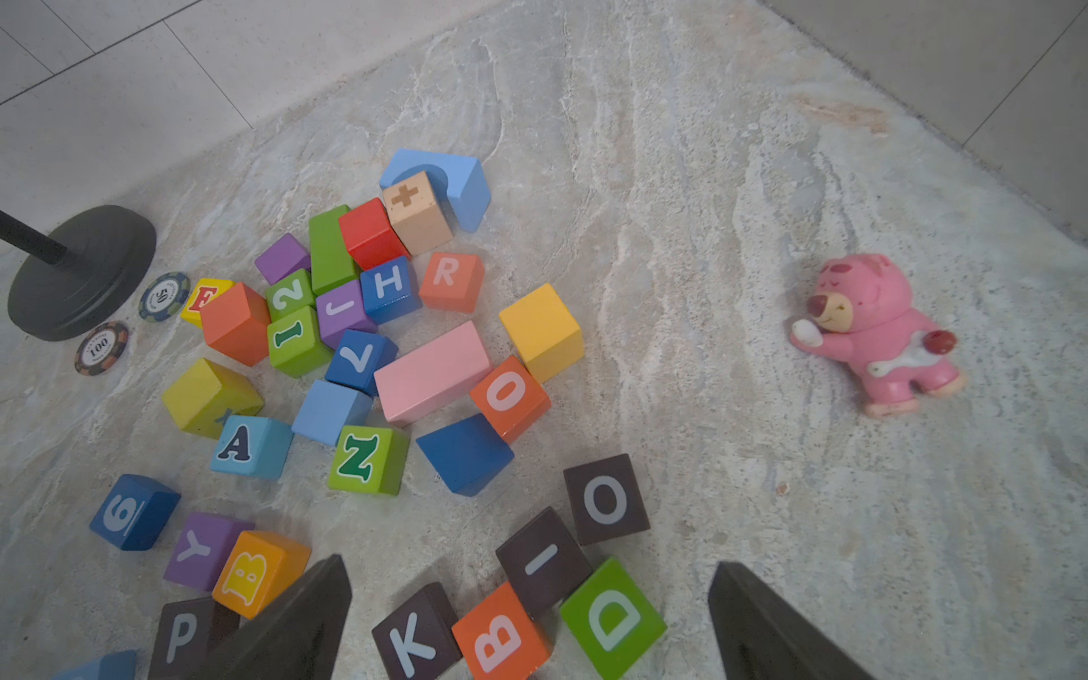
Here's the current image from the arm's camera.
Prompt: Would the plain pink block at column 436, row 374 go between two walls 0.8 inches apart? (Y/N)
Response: N

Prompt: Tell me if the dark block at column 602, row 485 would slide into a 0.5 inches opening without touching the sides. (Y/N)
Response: N

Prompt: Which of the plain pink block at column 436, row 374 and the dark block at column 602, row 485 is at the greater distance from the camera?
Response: the plain pink block

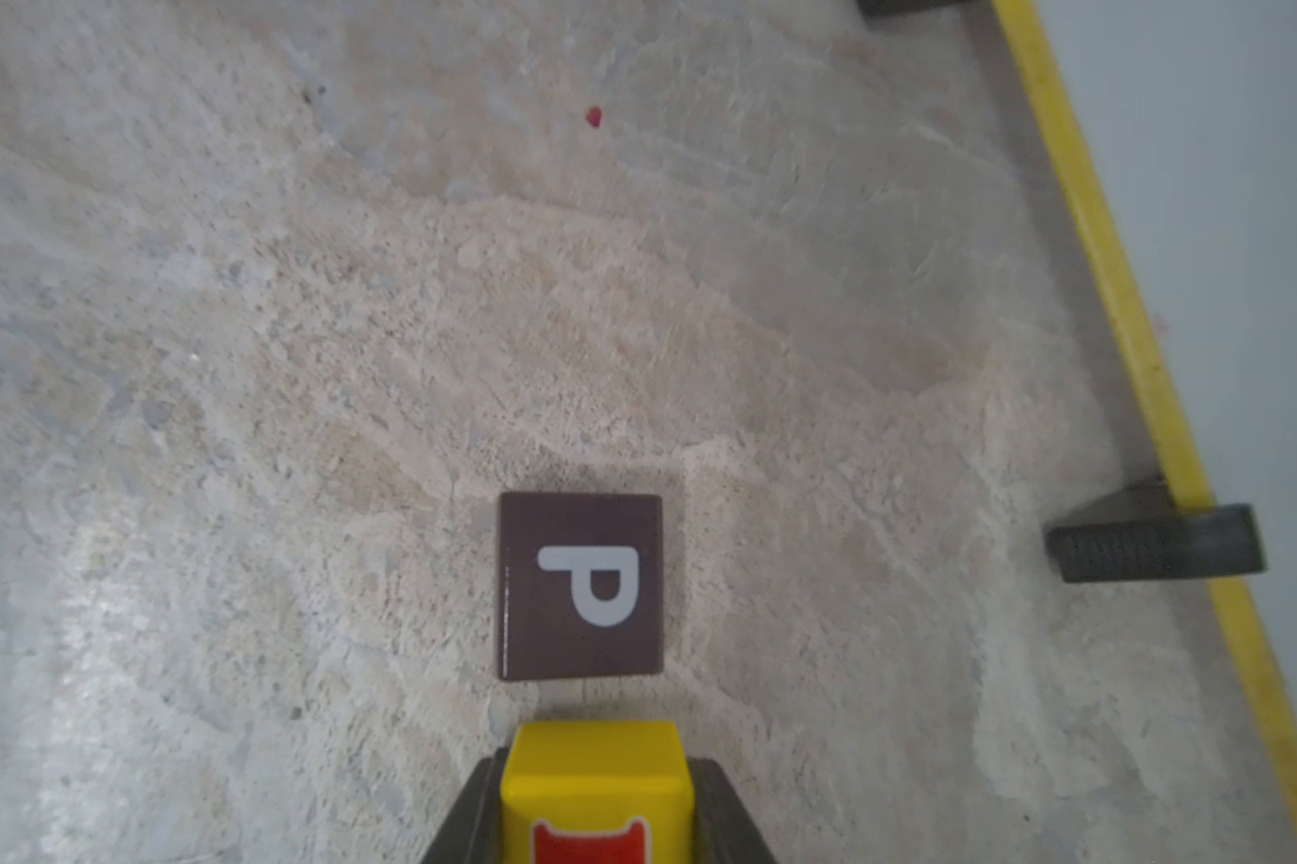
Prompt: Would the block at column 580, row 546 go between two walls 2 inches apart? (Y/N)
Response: Y

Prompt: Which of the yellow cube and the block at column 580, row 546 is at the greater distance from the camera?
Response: the block

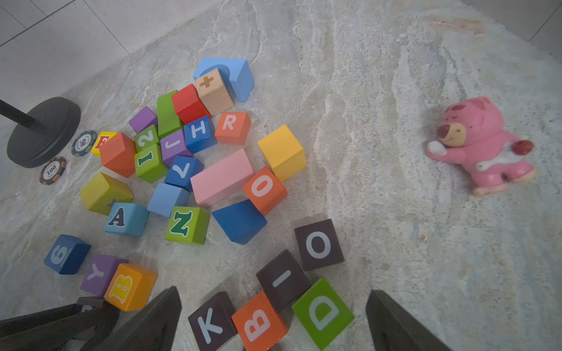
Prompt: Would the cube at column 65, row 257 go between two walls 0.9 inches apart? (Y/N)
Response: N

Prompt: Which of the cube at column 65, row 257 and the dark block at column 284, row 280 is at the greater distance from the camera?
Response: the cube

